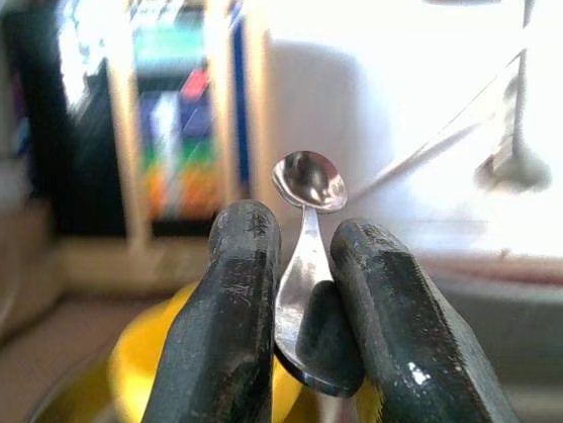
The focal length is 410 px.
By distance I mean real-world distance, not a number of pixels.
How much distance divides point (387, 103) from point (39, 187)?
0.388m

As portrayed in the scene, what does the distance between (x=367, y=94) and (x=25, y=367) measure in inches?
17.14

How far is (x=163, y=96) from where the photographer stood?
0.348 metres

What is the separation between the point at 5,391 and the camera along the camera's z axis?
0.271 m

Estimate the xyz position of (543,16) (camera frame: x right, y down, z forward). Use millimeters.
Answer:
(275, -205, 425)

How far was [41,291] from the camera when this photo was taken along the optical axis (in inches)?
13.90

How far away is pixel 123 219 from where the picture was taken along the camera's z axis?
0.371 m

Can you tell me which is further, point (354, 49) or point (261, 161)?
point (354, 49)

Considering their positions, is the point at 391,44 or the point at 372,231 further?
the point at 391,44

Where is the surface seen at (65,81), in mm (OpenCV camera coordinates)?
(-191, -114, 353)

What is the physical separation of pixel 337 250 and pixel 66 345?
0.315 metres

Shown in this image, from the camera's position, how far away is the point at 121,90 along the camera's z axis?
13.73 inches

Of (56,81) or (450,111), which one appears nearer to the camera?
(56,81)

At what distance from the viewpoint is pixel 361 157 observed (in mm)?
504

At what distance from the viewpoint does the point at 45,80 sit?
355 mm

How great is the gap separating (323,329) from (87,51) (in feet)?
1.168

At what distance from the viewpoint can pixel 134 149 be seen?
357mm
